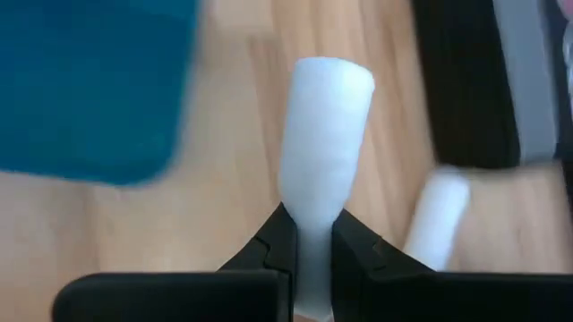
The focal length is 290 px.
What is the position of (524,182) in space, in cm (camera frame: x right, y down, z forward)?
(21.0, 1.8, 25.2)

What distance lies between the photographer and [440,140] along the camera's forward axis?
226 millimetres

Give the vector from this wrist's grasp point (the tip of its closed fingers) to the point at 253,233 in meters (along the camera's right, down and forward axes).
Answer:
(-0.031, 0.029, 0.085)

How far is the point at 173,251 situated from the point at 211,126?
0.274 feet

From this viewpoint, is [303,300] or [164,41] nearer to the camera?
[303,300]

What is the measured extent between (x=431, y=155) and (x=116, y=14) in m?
0.245

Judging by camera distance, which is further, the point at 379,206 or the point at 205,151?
the point at 379,206

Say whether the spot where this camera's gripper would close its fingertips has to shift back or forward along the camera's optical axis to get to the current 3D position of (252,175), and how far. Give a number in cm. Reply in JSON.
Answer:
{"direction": "forward", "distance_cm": 8.8}

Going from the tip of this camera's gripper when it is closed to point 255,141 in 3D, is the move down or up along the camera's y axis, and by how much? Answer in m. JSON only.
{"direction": "up", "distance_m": 0.033}

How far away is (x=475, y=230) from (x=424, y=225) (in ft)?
0.195

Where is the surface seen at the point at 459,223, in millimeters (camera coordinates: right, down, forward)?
(130, 45, 213)

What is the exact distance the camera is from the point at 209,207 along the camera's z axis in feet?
0.619

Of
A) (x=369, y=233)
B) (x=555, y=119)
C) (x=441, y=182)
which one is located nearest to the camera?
(x=369, y=233)

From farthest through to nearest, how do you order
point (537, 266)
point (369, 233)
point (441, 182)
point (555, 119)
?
point (537, 266), point (441, 182), point (555, 119), point (369, 233)

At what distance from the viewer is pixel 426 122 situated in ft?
0.765

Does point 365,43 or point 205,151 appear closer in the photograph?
point 205,151

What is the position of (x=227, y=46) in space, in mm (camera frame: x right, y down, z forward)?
(-39, -80, 199)

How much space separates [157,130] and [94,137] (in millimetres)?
36

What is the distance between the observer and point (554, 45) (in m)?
0.179

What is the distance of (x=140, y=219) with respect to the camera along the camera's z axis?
0.585 ft

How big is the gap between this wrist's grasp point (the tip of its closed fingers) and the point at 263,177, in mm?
93

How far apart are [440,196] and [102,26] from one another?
256 mm

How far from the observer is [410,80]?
0.232m

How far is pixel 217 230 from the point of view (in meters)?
0.189

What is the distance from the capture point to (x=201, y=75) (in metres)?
0.193

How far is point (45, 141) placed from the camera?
16.9cm

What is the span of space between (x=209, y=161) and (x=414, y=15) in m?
0.202
